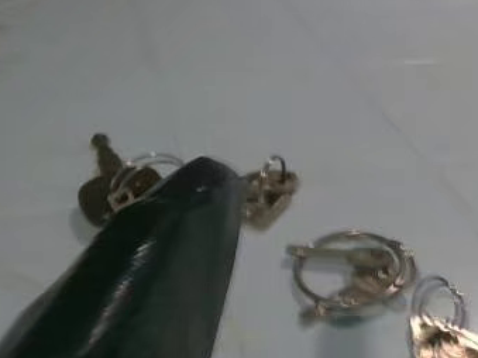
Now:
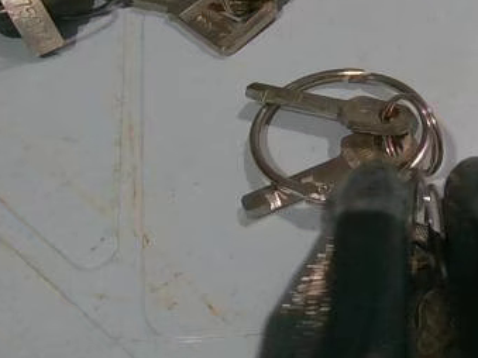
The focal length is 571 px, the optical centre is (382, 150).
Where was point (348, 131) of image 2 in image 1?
[354, 268]
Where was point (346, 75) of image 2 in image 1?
[344, 235]
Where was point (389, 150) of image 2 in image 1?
[381, 276]
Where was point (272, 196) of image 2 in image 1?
[318, 310]
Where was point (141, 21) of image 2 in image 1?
hidden
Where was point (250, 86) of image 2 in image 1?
[287, 247]
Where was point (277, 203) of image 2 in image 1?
[321, 314]
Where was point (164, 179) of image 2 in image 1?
[243, 310]
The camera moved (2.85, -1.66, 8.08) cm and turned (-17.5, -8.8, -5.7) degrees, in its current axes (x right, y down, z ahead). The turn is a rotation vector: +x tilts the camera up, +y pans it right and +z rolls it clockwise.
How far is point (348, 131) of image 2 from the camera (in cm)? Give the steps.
In image 1: (354, 268)
Lens distortion: small
Corrected for the turn = (354, 268) rotated by (17.5, 8.8, 5.7) degrees = (439, 93)
Parallax in x = 439 - 348 = 91 px
Pixels from centre = 439 - 382 = 57 px
Depth = (focal length * move right - pixels from centre * move ahead) / parallax = (571 * 2.85 - 57 * 8.08) / 91 = (1627.35 - 460.56) / 91 = 1166.79 / 91 = 12.8 cm
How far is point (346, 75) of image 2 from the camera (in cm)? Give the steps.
In image 1: (344, 235)
Lens distortion: small
Corrected for the turn = (344, 235) rotated by (17.5, 8.8, 5.7) degrees = (433, 59)
Parallax in x = 433 - 346 = 87 px
Pixels from centre = 433 - 382 = 51 px
Depth = (focal length * move right - pixels from centre * move ahead) / parallax = (571 * 2.85 - 51 * 8.08) / 87 = (1627.35 - 412.08) / 87 = 1215.27 / 87 = 14.0 cm
